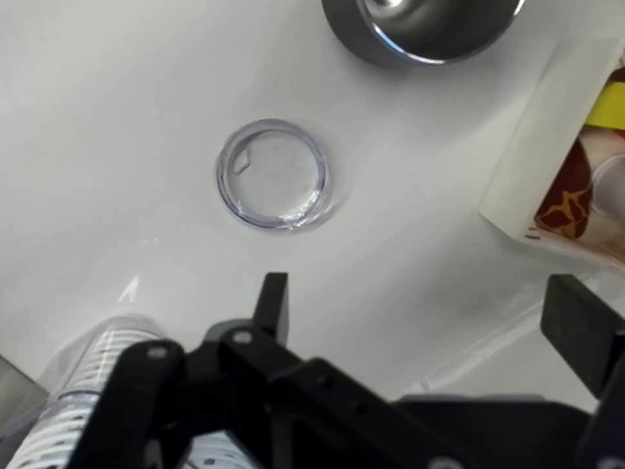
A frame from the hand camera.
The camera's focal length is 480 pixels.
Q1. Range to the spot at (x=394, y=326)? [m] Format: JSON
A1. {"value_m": 0.394}

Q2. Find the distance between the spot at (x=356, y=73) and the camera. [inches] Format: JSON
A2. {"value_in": 12.5}

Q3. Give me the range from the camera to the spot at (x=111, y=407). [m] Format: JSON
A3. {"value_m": 0.091}

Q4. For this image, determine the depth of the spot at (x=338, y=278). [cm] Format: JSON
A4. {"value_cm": 37.2}

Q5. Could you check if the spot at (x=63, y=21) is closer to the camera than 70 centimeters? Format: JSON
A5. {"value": true}

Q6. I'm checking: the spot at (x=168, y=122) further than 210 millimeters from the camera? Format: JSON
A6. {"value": true}

